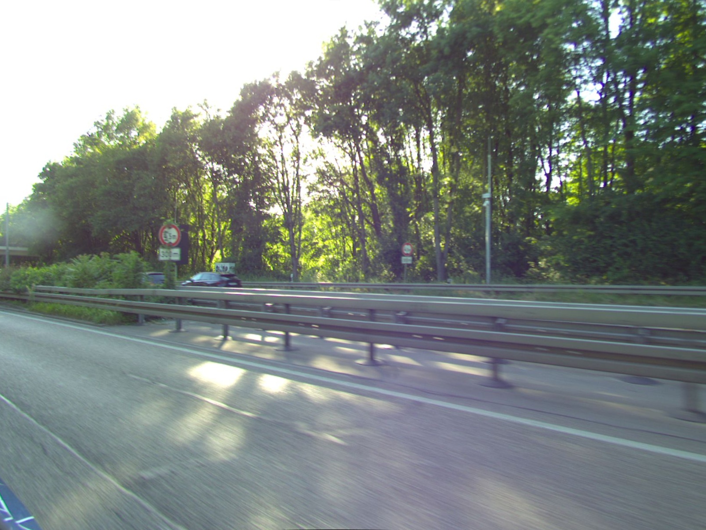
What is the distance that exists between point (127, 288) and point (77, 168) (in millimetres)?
43691

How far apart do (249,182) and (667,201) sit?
34.8 meters

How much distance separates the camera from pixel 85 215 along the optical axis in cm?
5210

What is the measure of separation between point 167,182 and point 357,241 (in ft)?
81.5

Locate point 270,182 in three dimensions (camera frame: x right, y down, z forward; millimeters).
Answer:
(-8335, -8009, 43849)

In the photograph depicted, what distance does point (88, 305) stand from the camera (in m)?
13.5

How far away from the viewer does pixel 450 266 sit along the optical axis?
30.0m

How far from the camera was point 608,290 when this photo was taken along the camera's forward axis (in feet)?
59.4

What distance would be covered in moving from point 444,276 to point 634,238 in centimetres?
1080

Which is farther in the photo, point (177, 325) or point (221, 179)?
point (221, 179)

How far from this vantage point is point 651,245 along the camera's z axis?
1926 centimetres

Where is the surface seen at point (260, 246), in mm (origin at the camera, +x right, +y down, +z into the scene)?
(-8660, -1675, 41061)

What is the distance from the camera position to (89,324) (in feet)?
40.8

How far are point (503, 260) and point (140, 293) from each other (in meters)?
19.8

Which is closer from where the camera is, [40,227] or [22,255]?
[40,227]

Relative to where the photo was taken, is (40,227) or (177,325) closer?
(177,325)

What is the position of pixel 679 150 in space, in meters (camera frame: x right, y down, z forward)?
(12.62, -4.30, 17.47)

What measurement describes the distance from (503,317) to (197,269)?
55378 mm

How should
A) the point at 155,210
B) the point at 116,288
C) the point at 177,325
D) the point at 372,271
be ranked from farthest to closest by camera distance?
the point at 155,210 > the point at 372,271 > the point at 116,288 > the point at 177,325

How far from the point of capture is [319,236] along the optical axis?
48.4 metres

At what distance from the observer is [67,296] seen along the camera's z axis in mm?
16198

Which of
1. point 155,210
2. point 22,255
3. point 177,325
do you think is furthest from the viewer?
point 22,255

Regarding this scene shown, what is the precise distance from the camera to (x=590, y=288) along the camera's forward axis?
1844cm
